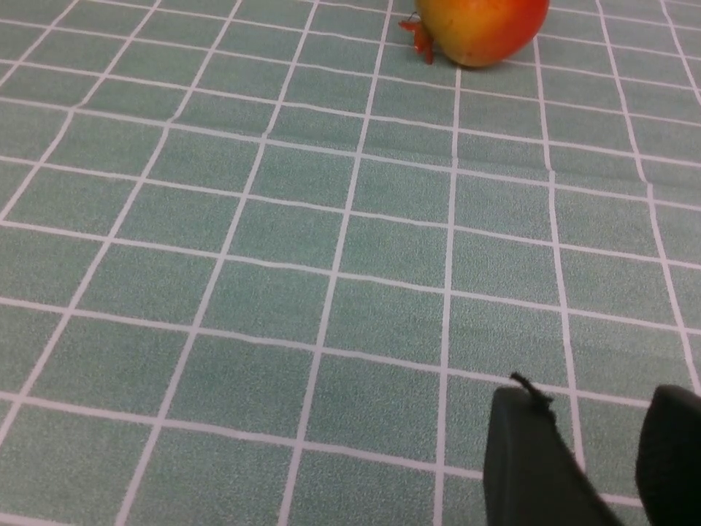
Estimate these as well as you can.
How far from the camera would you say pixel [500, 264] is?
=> About 29.4 centimeters.
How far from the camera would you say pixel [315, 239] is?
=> About 29.4 centimeters.
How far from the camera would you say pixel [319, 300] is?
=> About 27.1 centimeters.
